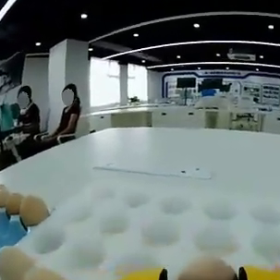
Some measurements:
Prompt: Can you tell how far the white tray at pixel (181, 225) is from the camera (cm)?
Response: 17.3 centimetres.

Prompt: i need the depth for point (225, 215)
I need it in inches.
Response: 6.9 inches.

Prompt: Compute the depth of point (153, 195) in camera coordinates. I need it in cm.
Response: 24.3 centimetres.

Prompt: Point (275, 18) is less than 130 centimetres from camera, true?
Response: No.

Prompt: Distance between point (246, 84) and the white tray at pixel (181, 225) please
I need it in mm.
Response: 6606 millimetres.

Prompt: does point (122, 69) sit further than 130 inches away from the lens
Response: Yes.

